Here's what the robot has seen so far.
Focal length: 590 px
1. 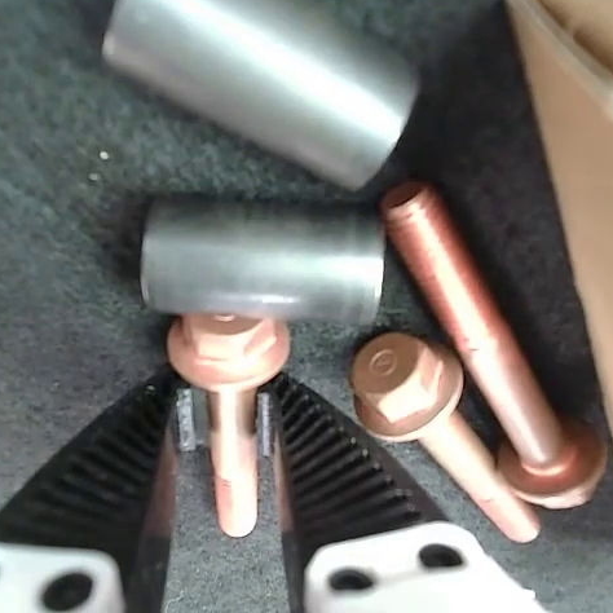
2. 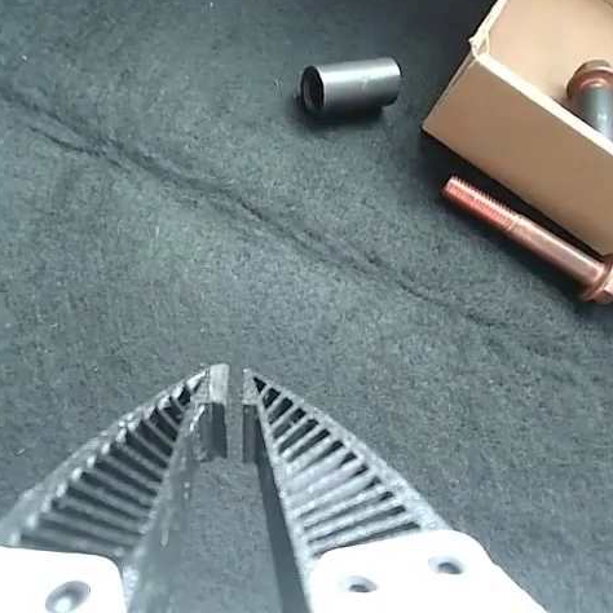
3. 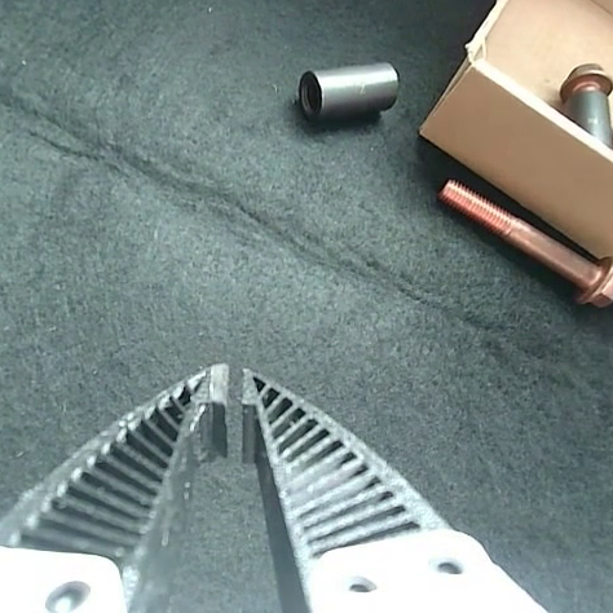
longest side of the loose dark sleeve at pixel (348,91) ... 1.5 in
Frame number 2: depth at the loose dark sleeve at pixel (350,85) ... 8.7 in
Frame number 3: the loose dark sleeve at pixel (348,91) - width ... 0.8 in
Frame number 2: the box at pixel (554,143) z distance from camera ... 8.3 in
